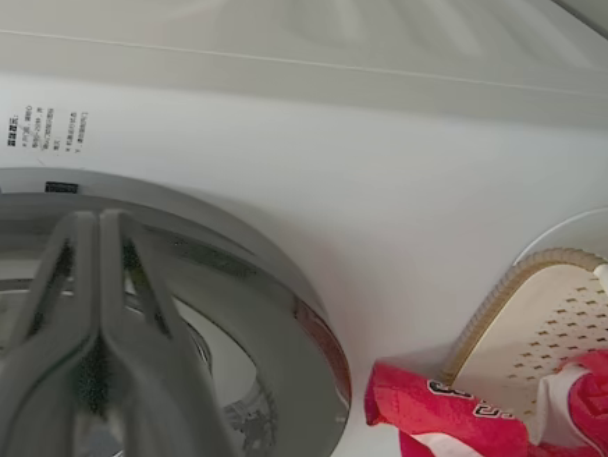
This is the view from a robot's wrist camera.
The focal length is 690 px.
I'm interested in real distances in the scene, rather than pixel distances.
### How far is the point at (224,298) away from the point at (312,27)?
I get 207 mm.

### 300 mm: is the point at (384,429) farther than that from the camera? Return a boolean.
True

### Estimate the distance between the camera and the point at (560,354).
600 mm.

### Depth to the point at (226,237), please.
447 mm, roughly.

### Please give distance of the point at (226,237) from the point at (516,323).
236 mm

### Tell me how far into the scene the point at (224,298) sits, measured from the camera.
I'd estimate 455 mm.

### Compute the depth of the point at (516,323) in camera coordinates.
573 mm from the camera.

